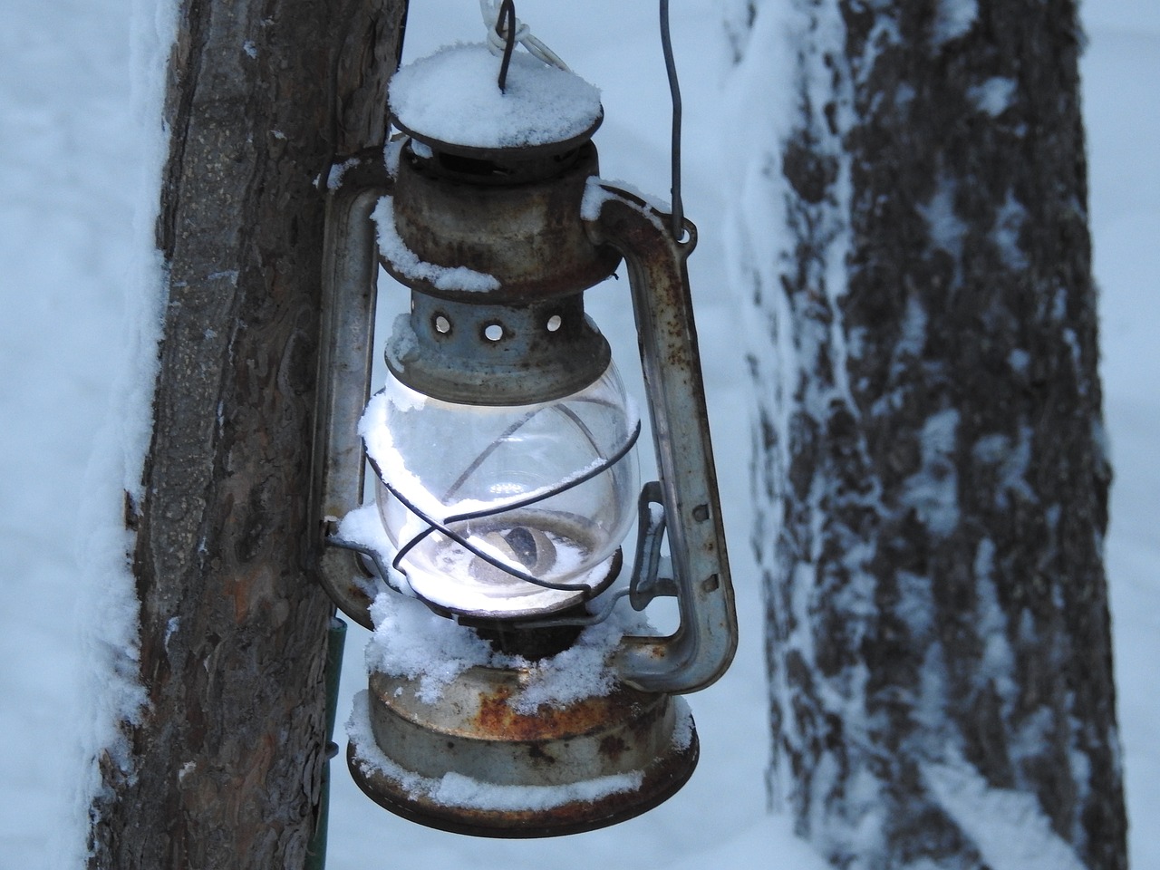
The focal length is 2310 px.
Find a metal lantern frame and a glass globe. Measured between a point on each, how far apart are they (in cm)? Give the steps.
Metal lantern frame: pixel (681, 507), depth ≈ 73.7 cm
Glass globe: pixel (505, 496), depth ≈ 78.2 cm
Gap across the image ≈ 5.8 cm
Depth gap = 78.2 - 73.7 = 4.5 cm
Distance = √(gap across the image² + depth gap²) = √(5.8² + 4.5²) = 7.3 cm
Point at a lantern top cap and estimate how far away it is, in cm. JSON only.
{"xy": [486, 111], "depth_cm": 69.7}
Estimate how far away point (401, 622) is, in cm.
78.3
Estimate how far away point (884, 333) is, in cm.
79.6
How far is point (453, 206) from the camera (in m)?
0.71
